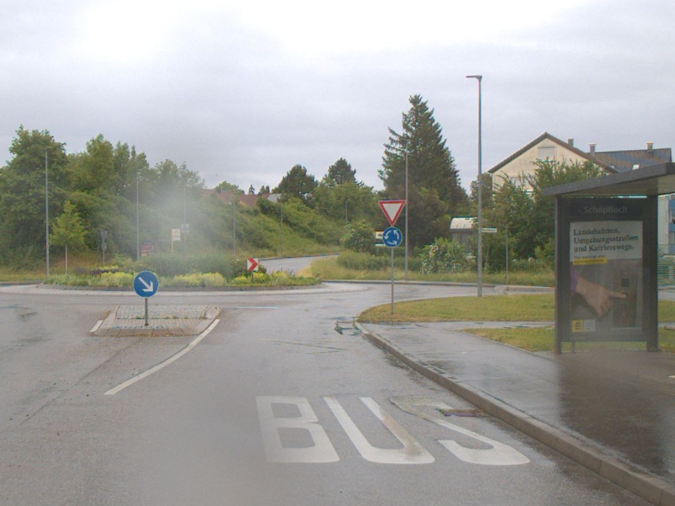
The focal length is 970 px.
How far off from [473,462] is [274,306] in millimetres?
26035

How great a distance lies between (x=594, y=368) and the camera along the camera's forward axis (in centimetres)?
1359

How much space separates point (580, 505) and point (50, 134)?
7662 centimetres

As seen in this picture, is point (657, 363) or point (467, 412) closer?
point (467, 412)

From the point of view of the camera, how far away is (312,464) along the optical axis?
7823 millimetres

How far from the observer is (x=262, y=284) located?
143ft

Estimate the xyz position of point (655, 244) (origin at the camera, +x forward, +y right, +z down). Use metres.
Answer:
(15.87, 4.99, -0.12)

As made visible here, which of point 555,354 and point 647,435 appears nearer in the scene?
point 647,435

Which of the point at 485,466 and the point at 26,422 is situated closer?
the point at 485,466

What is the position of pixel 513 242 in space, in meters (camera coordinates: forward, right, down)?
(68.20, 12.03, -0.65)

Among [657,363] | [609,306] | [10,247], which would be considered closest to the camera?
[657,363]

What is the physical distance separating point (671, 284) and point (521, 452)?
8.00 metres

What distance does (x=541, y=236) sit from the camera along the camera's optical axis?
6749 centimetres

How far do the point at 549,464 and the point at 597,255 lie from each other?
8.26 metres

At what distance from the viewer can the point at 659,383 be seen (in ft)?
38.4

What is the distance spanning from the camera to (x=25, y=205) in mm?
74556

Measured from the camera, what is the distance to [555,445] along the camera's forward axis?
8.74 m

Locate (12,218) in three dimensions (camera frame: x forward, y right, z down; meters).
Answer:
(74.95, -25.59, -2.58)

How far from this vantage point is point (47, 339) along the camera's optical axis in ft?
71.2

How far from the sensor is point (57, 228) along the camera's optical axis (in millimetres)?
68724

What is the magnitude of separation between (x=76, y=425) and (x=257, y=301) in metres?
26.6

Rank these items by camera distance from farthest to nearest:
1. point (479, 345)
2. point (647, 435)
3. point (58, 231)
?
point (58, 231) → point (479, 345) → point (647, 435)

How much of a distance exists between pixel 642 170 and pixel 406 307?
19.6m
